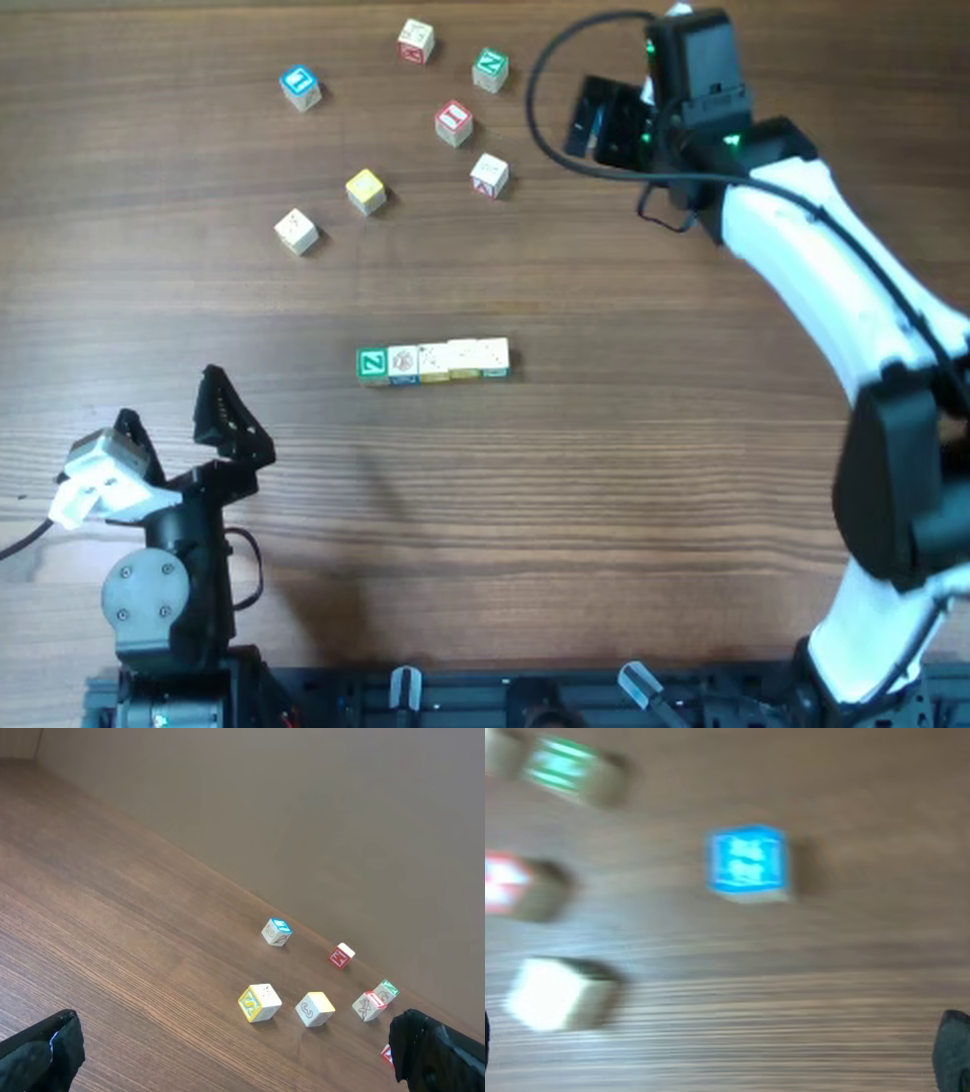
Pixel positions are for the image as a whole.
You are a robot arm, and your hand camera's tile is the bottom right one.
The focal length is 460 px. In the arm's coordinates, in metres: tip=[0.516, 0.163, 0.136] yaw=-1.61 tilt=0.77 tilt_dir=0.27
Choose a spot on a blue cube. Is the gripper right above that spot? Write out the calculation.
Blue cube: pixel (749, 864)
Spot straight below the gripper: (795, 1014)
Error right in the picture: about -0.015 m
Error up in the picture: about 0.069 m
Picture right, in the arm's axes = (cos(yaw), sin(yaw)) = (cos(-1.61), sin(-1.61)) = (-0.039, -0.999)
Picture up, in the arm's axes = (-sin(yaw), cos(yaw)) = (0.999, -0.039)
Move = error right * picture right + error up * picture up = -0.015 * (-0.039, -0.999) + 0.069 * (0.999, -0.039) = (0.070, 0.012) m
New position = tip + move = (0.516, 0.163) + (0.070, 0.012) = (0.586, 0.175) m
Length of the move = sqrt(0.070^2 + 0.012^2) = 0.071 m
Lined up (within 0.02 m)? 0.071 >= 0.02, so no
